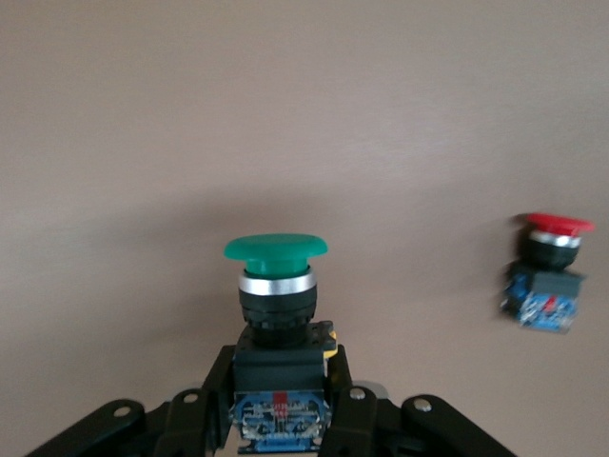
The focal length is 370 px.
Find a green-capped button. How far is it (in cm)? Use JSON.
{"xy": [273, 256], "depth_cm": 13.1}
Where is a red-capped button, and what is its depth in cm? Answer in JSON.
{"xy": [555, 224], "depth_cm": 23.8}
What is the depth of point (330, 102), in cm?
25.2
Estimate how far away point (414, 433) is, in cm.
10.2
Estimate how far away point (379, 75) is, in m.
0.250
